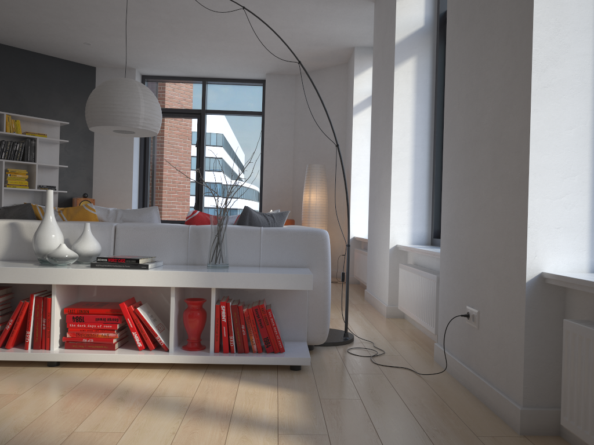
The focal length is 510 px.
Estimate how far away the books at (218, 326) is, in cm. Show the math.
Endpoints: (218, 301), (217, 352)
Actual size ~ 27.2 cm
Size in pixels = sqrt((218 - 217)**2 + (352 - 301)**2) = 51 px
Distance = focal length * actual size / size in pixels = 510 * 27.2 / 51 = 272.0 cm
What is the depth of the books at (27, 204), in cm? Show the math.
Endpoints: (14, 205), (45, 205)
Actual size ~ 40.6 cm
Size in pixels = 45 - 14 = 31 px
Distance = focal length * actual size / size in pixels = 510 * 40.6 / 31 = 667.9 cm
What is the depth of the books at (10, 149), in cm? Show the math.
Endpoints: (12, 141), (8, 159)
Actual size ~ 24.3 cm
Size in pixels = sqrt((12 - 8)**2 + (159 - 141)**2) = 18 px
Distance = focal length * actual size / size in pixels = 510 * 24.3 / 18 = 688.5 cm
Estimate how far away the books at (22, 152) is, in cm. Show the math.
Endpoints: (22, 142), (21, 160)
Actual size ~ 24.4 cm
Size in pixels = sqrt((22 - 21)**2 + (160 - 142)**2) = 18 px
Distance = focal length * actual size / size in pixels = 510 * 24.4 / 18 = 691.3 cm
